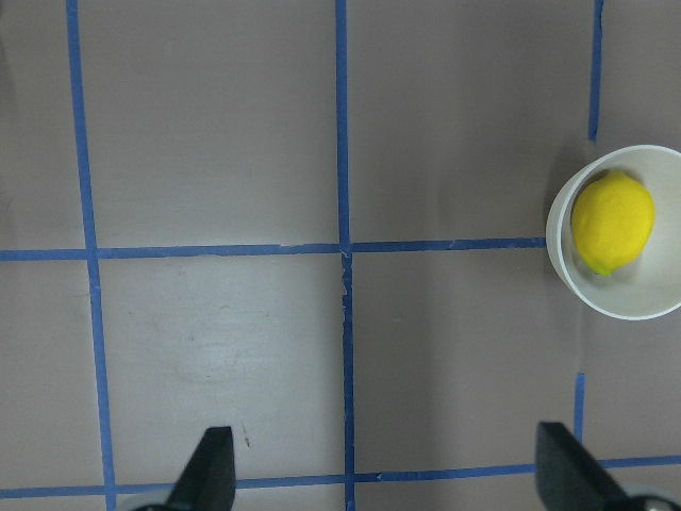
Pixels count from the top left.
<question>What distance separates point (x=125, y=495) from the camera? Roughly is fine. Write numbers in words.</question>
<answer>Four hundred ninety-four millimetres</answer>
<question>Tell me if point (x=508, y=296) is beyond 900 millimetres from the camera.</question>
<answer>No</answer>
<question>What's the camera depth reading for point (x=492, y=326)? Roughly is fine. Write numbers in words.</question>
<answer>Four hundred ninety-five millimetres</answer>
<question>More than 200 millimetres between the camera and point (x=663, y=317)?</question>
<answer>Yes</answer>
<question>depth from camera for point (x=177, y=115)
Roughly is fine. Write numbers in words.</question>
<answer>Four hundred fifty-two millimetres</answer>
